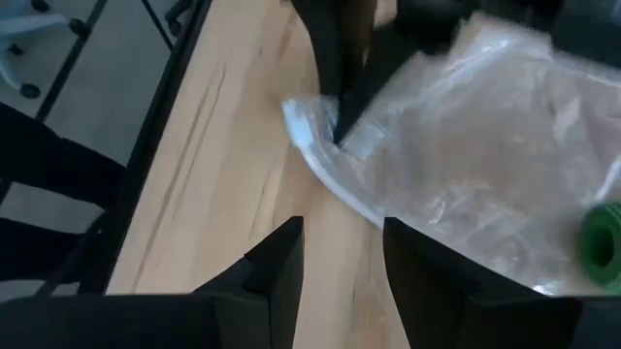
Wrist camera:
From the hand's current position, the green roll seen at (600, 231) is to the right.
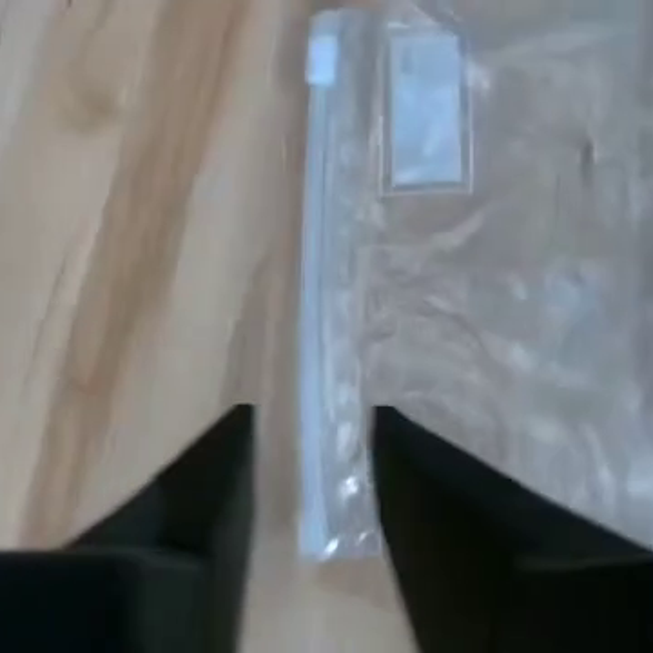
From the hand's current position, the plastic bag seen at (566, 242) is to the right.
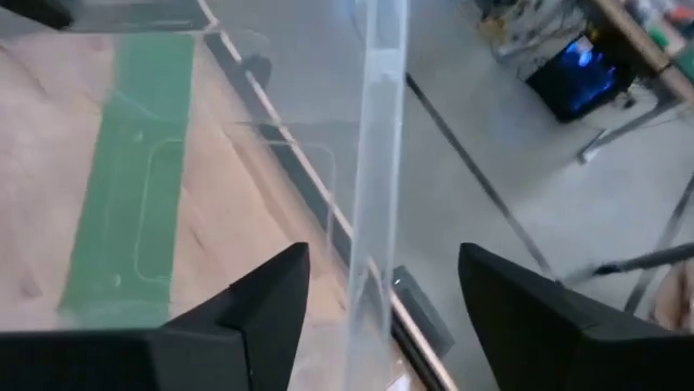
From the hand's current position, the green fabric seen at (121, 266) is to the left.
